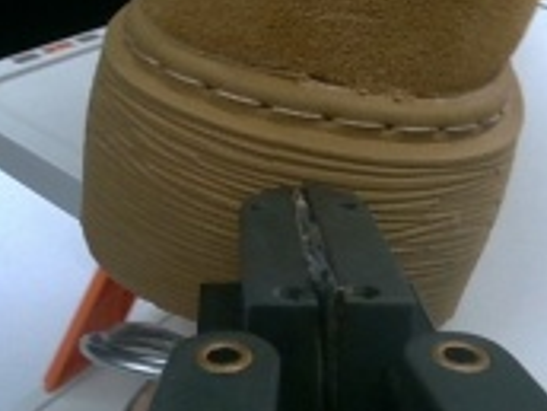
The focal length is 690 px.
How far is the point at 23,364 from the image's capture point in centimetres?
33.4

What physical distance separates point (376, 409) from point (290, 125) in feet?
0.19

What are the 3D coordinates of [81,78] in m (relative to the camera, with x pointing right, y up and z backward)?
(-0.067, 0.044, -0.235)

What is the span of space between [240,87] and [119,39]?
0.03 meters

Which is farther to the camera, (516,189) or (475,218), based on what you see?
(516,189)

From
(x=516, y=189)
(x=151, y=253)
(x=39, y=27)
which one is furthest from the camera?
(x=39, y=27)

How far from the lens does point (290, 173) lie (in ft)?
0.40

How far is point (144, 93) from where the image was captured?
0.442 feet

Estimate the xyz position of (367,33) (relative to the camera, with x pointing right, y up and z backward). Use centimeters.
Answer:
(1.7, 3.1, -12.7)

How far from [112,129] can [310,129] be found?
4.4 centimetres

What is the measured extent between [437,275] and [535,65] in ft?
0.51

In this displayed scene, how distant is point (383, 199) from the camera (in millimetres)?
123

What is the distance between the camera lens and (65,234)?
42.0 cm

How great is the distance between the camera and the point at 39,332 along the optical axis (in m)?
0.35

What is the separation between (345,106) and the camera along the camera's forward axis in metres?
0.13

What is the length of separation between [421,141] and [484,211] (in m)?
0.02

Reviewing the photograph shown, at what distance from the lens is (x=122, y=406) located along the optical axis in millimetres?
311

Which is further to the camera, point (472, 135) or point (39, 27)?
point (39, 27)

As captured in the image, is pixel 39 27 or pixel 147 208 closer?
pixel 147 208

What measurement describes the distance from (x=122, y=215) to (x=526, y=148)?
126 millimetres

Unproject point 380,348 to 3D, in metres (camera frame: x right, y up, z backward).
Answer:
(0.012, -0.016, -0.077)

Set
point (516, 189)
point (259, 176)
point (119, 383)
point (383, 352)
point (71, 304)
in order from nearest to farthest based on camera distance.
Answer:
1. point (383, 352)
2. point (259, 176)
3. point (516, 189)
4. point (119, 383)
5. point (71, 304)

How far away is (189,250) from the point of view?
141mm
